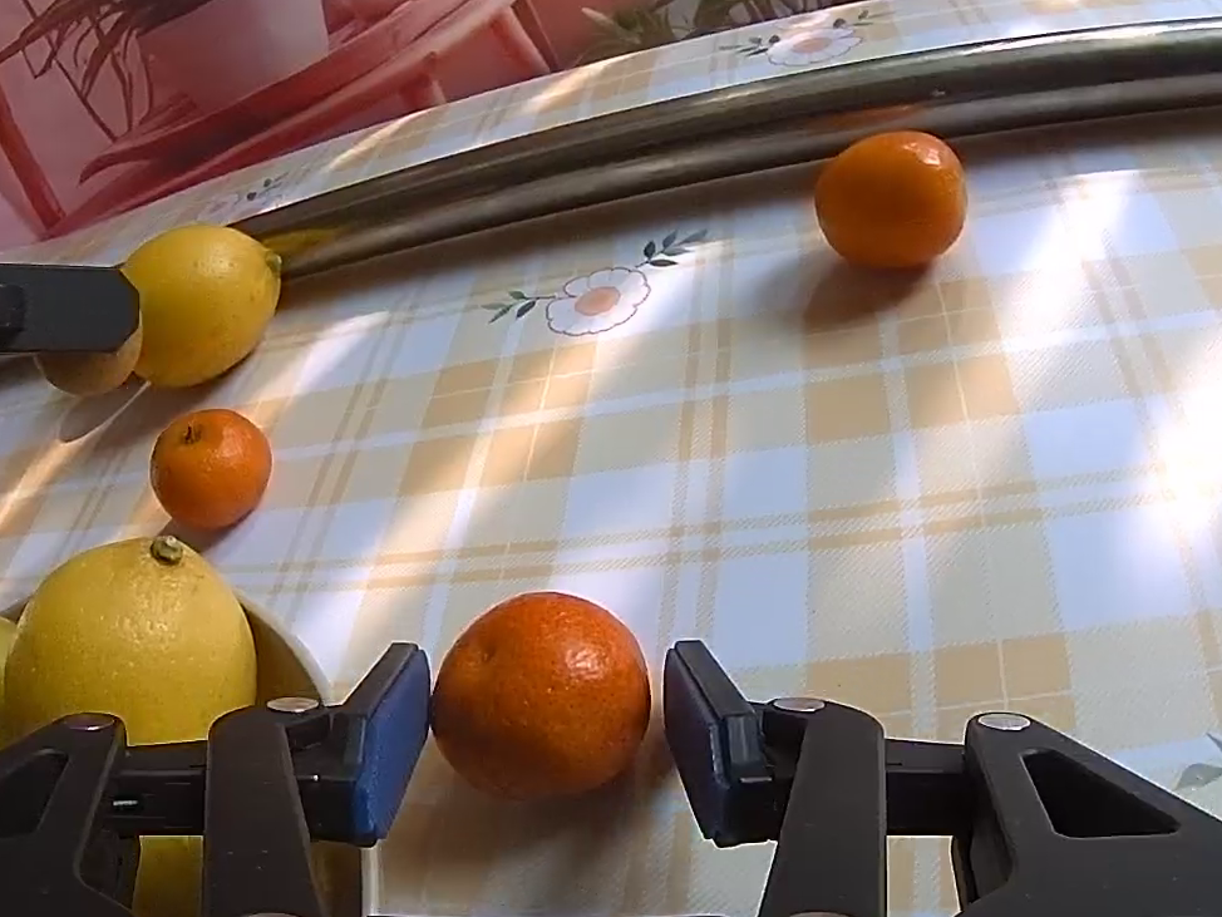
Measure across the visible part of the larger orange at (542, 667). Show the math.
Real size ≈ 3.1 cm
Opposite edges: (542, 592), (542, 797)
Size in the image = 797 - 592 = 205 px
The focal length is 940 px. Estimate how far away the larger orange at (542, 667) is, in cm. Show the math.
Depth = focal length × real size / size in the image = 940 × 3.1 / 205 = 14.2 cm
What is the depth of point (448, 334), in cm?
28.5
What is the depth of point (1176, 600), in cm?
14.1
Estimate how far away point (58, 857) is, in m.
0.061
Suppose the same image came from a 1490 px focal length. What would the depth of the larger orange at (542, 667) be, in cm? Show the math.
Depth = focal length × real size / size in the image = 1490 × 3.1 / 205 = 22.5 cm
